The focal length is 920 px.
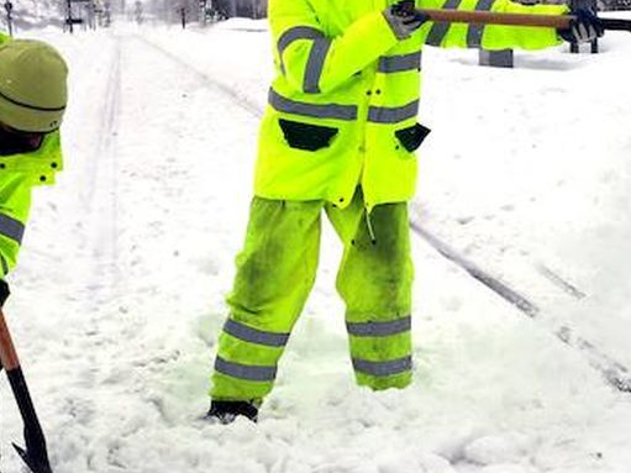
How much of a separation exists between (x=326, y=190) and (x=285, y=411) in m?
0.92

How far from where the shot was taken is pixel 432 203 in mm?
7397

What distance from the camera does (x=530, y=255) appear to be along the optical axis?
5.83m

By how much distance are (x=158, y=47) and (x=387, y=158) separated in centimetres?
2780

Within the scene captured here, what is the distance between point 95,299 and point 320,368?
1.82 m

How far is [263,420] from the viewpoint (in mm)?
3666

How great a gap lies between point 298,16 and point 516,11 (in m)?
1.02

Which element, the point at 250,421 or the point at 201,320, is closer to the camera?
the point at 250,421

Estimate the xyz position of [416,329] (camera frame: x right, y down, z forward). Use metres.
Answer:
(0.53, 0.48, 4.73)

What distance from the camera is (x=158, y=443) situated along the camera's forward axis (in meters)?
3.56

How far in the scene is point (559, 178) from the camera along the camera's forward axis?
7.52 metres

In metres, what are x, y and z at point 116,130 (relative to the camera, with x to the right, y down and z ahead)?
(-2.52, -1.37, 12.08)

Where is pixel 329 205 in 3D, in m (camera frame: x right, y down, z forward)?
(0.06, -0.13, 3.76)

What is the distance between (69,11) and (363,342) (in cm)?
4253

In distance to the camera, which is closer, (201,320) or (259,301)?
(259,301)

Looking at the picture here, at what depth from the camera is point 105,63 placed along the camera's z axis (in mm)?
24492

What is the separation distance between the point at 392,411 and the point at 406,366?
12.4 inches

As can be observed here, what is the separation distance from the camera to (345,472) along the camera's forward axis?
127 inches

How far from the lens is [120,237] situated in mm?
6903

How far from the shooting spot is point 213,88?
51.5 feet
